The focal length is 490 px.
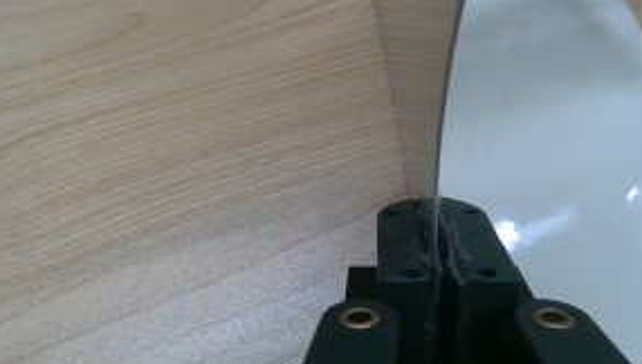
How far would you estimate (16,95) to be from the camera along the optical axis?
0.511 feet

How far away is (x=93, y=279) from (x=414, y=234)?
0.253 feet

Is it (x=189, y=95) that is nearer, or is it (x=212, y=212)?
(x=212, y=212)

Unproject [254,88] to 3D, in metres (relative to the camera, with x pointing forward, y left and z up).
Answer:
(0.151, 0.019, 0.028)

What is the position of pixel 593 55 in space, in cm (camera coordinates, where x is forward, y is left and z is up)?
(15.0, -8.8, 4.1)

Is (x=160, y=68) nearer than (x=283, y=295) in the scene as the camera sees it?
No

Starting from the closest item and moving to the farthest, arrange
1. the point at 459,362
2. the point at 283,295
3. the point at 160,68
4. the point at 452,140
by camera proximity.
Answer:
1. the point at 459,362
2. the point at 283,295
3. the point at 452,140
4. the point at 160,68

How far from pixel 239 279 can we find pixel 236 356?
18mm

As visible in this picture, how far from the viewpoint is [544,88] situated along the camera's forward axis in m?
0.14

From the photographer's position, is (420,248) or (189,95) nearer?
(420,248)

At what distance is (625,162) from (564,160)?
1.7cm

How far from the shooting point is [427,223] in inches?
3.38

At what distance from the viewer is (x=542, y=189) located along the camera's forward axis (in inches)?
4.82

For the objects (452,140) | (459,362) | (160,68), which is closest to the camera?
(459,362)

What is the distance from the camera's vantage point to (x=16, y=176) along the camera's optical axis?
0.14 meters

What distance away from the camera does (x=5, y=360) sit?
4.29 inches

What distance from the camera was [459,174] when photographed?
0.418 feet

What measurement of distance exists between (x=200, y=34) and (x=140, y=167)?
0.177 ft

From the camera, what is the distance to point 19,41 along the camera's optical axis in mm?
170

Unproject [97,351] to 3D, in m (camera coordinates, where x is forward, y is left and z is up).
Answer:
(0.108, 0.047, -0.037)

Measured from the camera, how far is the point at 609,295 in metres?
0.10

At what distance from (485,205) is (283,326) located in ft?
0.19

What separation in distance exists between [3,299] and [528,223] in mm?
125
